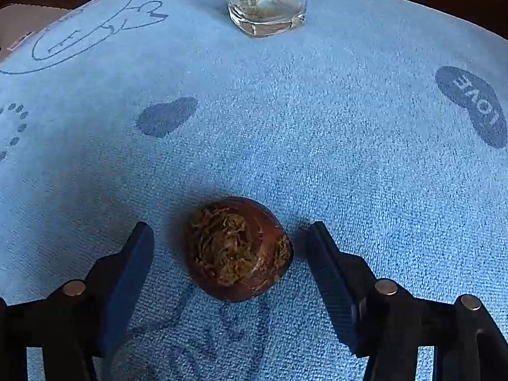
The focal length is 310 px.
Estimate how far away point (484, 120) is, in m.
0.15
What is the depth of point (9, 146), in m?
0.17
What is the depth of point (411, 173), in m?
0.14
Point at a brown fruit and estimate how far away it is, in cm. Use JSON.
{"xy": [240, 250], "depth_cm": 10.2}
